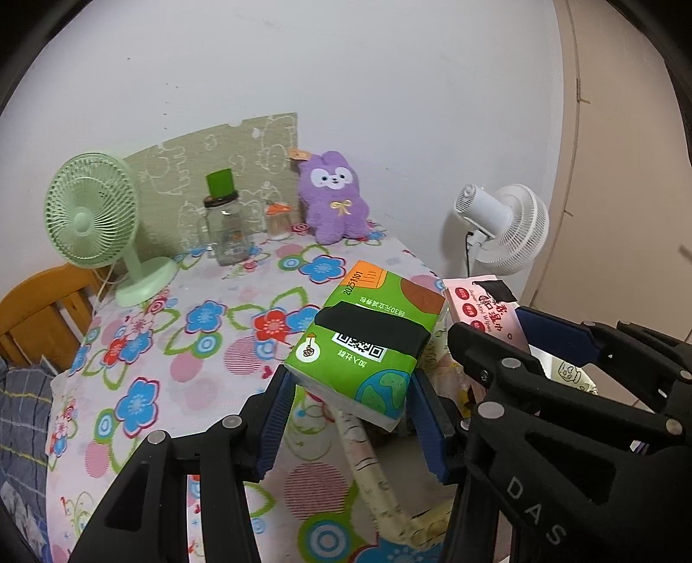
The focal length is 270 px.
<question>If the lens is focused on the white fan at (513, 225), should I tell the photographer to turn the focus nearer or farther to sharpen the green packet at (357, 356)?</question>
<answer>nearer</answer>
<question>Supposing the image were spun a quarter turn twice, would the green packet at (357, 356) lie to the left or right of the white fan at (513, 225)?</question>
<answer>right</answer>
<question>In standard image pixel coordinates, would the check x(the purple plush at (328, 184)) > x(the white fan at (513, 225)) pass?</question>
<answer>no</answer>
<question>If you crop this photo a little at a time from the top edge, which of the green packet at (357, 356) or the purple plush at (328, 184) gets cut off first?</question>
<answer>the purple plush</answer>
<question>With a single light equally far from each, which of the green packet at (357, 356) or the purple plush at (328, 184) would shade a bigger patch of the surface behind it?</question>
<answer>the purple plush</answer>
